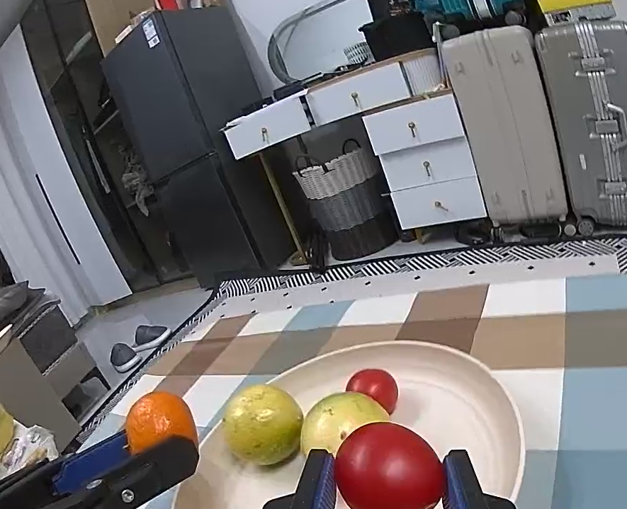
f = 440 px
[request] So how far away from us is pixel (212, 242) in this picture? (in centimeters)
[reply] Estimated at 260.0 centimeters.
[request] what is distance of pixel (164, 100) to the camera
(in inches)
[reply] It's roughly 89.7 inches from the lens.
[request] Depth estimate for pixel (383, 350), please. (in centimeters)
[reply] Maybe 32.5 centimeters.
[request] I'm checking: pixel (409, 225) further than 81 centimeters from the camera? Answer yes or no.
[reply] Yes.
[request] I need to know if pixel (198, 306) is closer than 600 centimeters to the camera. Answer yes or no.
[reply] Yes.
